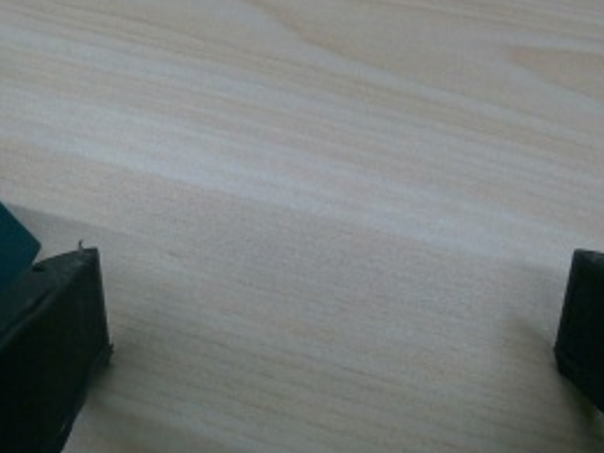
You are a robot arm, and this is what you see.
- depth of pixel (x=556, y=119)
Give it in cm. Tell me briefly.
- The depth of pixel (x=556, y=119) is 12.9 cm.
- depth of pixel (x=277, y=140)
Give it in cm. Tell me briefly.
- The depth of pixel (x=277, y=140) is 12.4 cm.
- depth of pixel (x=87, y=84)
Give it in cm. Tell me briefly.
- The depth of pixel (x=87, y=84) is 13.2 cm.
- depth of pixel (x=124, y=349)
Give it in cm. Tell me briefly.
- The depth of pixel (x=124, y=349) is 9.9 cm.
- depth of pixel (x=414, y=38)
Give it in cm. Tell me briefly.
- The depth of pixel (x=414, y=38) is 14.2 cm.
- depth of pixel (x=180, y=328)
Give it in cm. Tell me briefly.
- The depth of pixel (x=180, y=328) is 10.1 cm.
